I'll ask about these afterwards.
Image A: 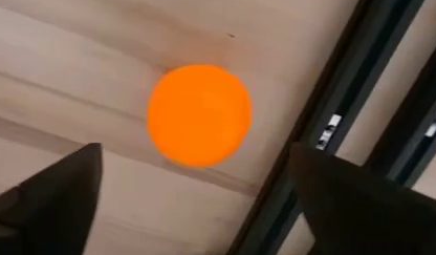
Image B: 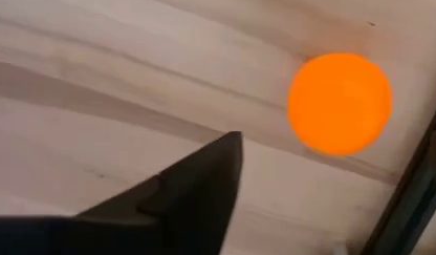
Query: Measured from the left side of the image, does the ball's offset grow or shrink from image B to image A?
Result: shrink
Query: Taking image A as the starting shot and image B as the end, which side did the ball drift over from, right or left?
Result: left
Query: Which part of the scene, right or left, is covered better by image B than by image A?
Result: left
